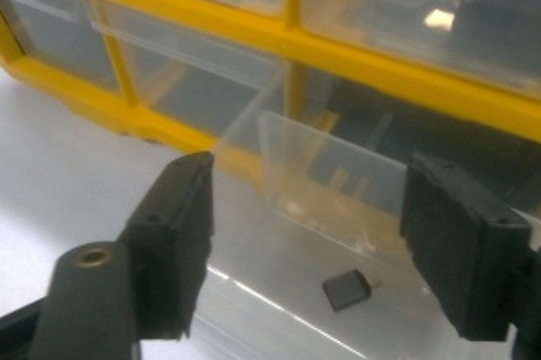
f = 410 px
At full length, the small dark block seen at (347, 289) measures close to 0.8 inches.
